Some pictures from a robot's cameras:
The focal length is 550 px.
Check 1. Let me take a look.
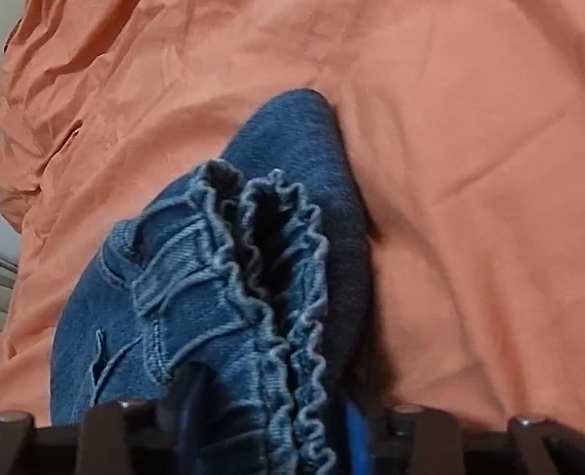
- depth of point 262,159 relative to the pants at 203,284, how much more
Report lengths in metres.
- 0.044 m
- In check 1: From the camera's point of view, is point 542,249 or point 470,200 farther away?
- point 470,200
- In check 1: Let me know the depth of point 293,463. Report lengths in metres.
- 0.110 m
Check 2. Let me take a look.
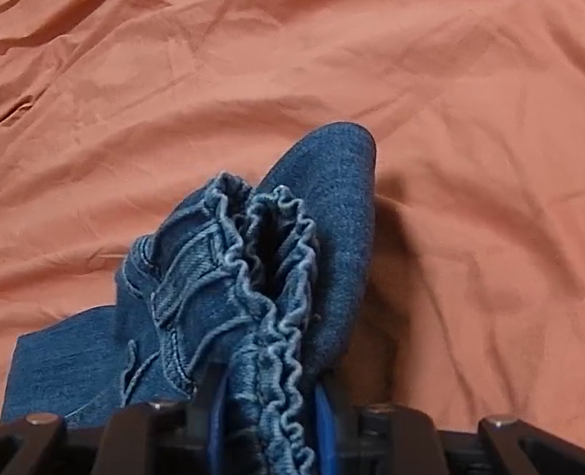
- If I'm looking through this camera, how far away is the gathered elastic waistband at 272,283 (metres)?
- 0.144 m
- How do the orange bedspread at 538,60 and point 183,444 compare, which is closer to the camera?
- point 183,444
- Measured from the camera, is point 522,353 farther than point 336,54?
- no
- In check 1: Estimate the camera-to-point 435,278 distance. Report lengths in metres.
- 0.134 m
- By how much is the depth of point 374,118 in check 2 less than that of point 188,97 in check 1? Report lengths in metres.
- 0.050 m
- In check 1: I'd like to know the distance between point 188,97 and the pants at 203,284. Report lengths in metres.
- 0.216 m
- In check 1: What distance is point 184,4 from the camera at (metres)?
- 0.418 m
